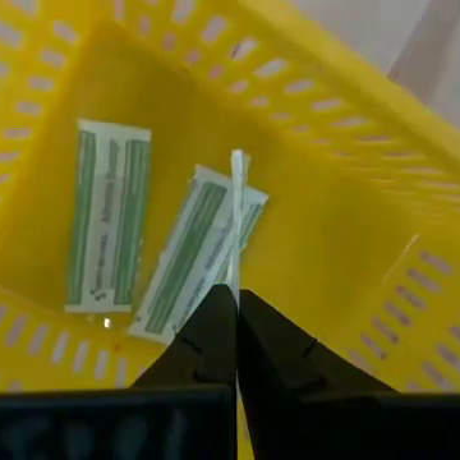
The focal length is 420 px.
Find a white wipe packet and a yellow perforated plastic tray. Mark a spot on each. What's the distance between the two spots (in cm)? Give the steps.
White wipe packet: at (115, 145), depth ≈ 11.7 cm
Yellow perforated plastic tray: at (419, 260), depth ≈ 13.7 cm
Difference across the image ≈ 10.3 cm
Depth difference = 13.7 - 11.7 = 2.0 cm
Total distance = √(difference across the image² + depth difference²) = √(10.3² + 2.0²) = 10.5 cm
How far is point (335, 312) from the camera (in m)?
0.146
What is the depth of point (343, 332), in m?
0.148
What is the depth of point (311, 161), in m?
0.129
